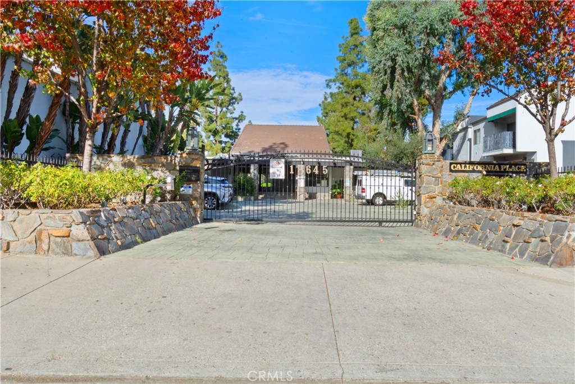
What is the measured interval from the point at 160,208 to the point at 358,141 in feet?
88.4

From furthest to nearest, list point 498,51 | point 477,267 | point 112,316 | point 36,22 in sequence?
point 498,51 → point 36,22 → point 477,267 → point 112,316

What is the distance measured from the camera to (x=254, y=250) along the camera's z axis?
23.7 feet

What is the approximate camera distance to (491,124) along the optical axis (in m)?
29.9

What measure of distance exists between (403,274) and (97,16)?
852 centimetres

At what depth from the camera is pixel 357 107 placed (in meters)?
35.2

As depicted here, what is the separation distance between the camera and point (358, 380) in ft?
9.70

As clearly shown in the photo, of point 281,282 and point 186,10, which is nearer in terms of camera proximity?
point 281,282

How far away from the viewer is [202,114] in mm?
33406

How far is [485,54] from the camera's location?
1093 cm

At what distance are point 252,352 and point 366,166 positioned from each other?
1074cm

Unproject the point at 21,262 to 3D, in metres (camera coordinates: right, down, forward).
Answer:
(-4.02, 1.07, 5.80)

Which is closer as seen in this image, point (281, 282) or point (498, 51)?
point (281, 282)

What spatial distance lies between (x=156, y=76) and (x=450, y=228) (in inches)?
331

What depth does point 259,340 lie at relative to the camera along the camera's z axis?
3.48 metres

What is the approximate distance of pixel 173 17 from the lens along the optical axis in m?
8.77

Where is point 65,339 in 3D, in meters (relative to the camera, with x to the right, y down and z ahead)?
(-2.00, 1.33, 3.46)

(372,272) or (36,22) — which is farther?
(36,22)

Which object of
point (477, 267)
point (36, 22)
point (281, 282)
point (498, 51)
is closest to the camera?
point (281, 282)

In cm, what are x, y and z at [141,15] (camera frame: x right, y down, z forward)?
(-327, -395, 859)

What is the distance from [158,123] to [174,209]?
25.2ft

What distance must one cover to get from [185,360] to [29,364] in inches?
48.5

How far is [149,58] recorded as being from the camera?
8984 mm
